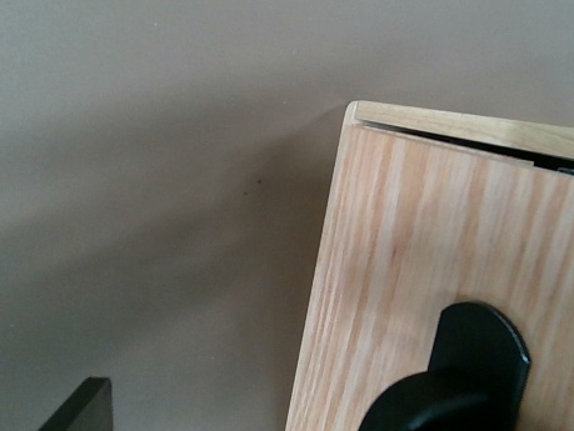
[INFO] larger camera distance the surface at (181, 191) or the surface at (59, 9): The surface at (181, 191)
[INFO] line length the surface at (213, 285) to the handle at (472, 371): 21.7 centimeters
[INFO] the surface at (384, 251) distance to camera: 27.8 centimeters
